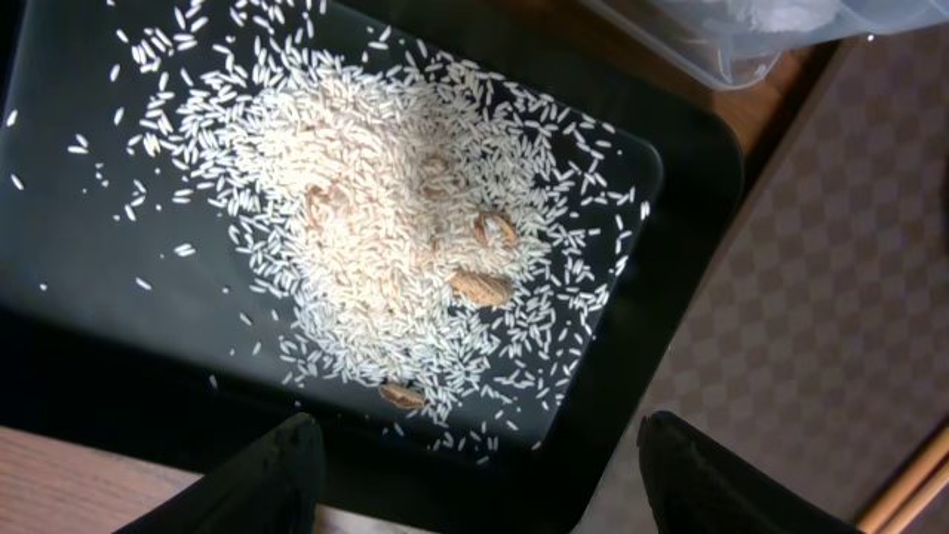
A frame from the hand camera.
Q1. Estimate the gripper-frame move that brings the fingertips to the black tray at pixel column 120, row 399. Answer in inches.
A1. Left 5.4 inches; down 2.2 inches; forward 2.8 inches

